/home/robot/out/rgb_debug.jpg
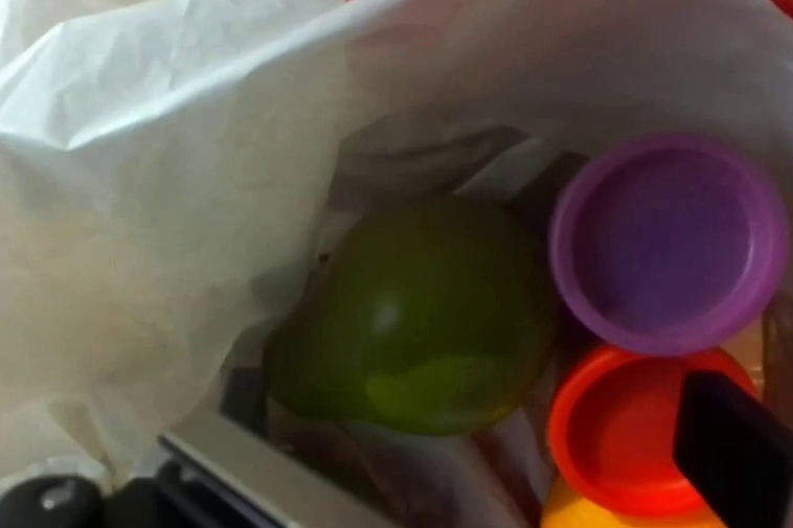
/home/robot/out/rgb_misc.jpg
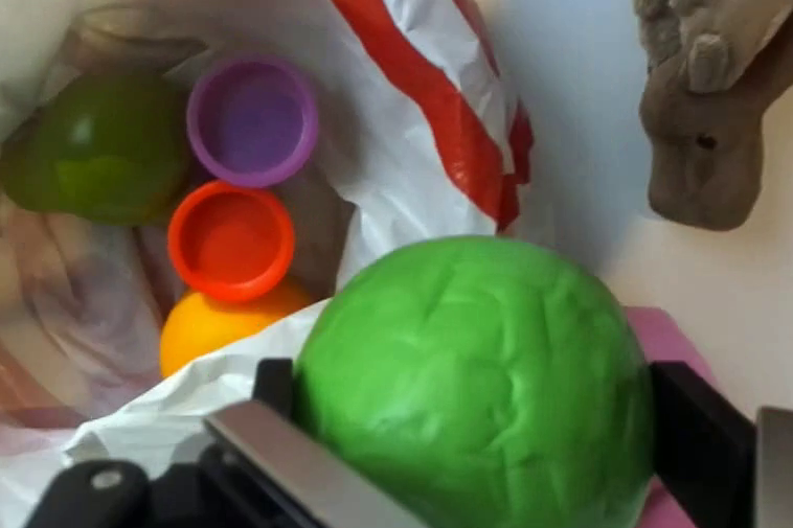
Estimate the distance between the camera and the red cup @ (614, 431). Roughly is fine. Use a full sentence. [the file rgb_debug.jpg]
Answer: The range from the camera to the red cup @ (614, 431) is 20 cm.
